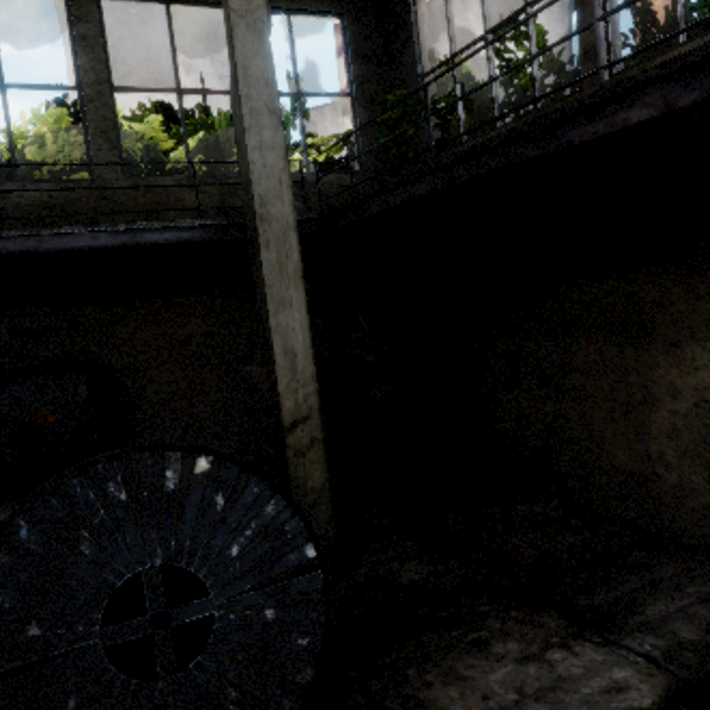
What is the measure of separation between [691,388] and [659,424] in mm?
650

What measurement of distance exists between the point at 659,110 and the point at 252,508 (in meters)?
3.46

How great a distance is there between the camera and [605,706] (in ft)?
15.4

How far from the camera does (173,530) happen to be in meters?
4.44

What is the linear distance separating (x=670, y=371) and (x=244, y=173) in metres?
5.20

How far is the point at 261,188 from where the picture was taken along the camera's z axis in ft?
25.8

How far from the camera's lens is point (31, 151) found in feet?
49.8

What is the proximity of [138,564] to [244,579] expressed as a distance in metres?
0.63

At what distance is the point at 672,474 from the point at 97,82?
911 cm

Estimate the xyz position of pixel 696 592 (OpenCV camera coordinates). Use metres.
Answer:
(3.09, 2.13, 5.97)

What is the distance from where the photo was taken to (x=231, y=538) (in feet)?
14.9

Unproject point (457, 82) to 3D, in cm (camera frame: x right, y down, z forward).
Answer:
(154, -403, 985)

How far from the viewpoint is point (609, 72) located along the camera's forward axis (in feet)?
23.1

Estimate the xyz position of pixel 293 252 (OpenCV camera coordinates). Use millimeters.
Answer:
(-663, -1203, 8028)

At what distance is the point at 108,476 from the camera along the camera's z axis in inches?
174

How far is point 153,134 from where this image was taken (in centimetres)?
1442

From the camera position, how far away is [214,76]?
76.6 meters
